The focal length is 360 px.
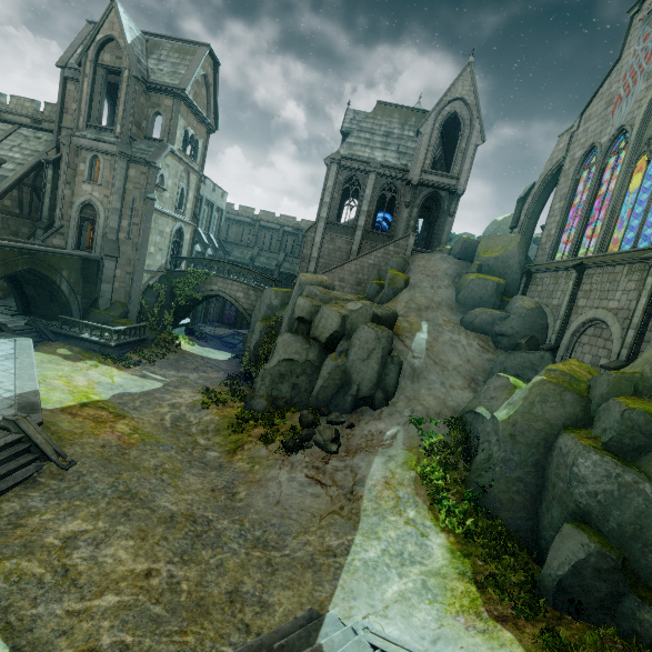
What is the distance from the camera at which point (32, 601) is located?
675cm

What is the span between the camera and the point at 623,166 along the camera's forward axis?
17919 mm

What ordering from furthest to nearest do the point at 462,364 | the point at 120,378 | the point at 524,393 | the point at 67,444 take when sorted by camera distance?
the point at 120,378 > the point at 462,364 > the point at 524,393 > the point at 67,444

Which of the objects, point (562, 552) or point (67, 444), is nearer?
point (562, 552)

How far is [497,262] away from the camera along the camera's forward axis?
24.1 metres

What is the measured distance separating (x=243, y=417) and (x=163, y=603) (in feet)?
29.4

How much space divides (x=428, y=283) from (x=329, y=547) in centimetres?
1825

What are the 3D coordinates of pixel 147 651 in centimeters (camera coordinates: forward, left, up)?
(640, 335, -609)

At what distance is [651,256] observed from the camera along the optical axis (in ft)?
44.9

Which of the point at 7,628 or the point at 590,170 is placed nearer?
the point at 7,628

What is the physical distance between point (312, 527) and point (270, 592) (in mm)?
2792

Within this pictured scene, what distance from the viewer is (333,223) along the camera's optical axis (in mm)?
31544

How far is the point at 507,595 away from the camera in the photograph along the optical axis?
919cm

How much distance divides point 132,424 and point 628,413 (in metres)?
17.2

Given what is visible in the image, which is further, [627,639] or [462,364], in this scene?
[462,364]

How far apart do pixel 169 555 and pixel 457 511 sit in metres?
8.67

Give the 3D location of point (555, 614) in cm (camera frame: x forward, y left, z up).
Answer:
(859, -561, -706)

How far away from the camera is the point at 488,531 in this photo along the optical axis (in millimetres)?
10911

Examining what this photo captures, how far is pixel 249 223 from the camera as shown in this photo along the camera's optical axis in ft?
165

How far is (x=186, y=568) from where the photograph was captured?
336 inches

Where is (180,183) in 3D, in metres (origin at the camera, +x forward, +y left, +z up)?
(29.56, 12.08, 11.74)

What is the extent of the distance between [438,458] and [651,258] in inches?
434

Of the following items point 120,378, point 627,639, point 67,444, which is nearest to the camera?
point 627,639
